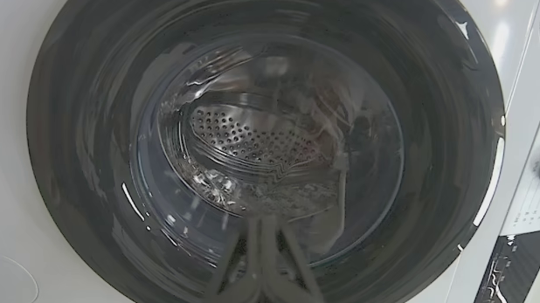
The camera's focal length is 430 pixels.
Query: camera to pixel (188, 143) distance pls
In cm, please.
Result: It's roughly 53.6 centimeters from the lens.
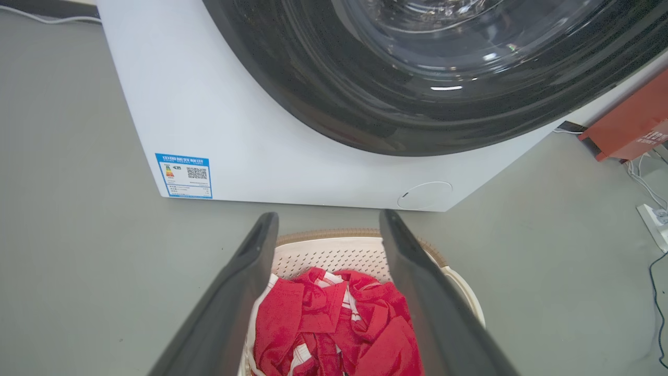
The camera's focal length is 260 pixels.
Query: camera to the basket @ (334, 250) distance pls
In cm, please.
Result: It's roughly 39.2 centimeters from the lens.
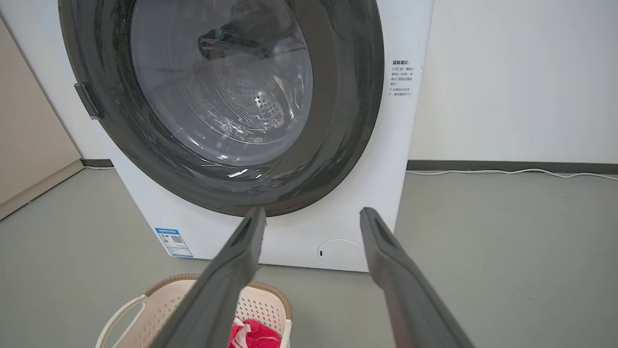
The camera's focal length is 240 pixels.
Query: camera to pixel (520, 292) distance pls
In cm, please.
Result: It's roughly 51.9 centimeters from the lens.
